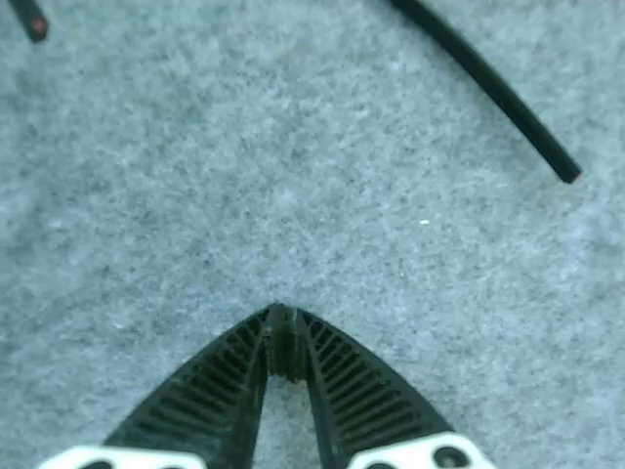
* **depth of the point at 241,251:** 0.115 meters
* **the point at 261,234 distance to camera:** 0.114 meters
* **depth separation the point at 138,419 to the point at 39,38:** 0.022 meters
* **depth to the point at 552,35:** 0.108 meters
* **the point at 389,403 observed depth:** 0.087 meters
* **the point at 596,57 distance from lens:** 0.109 meters
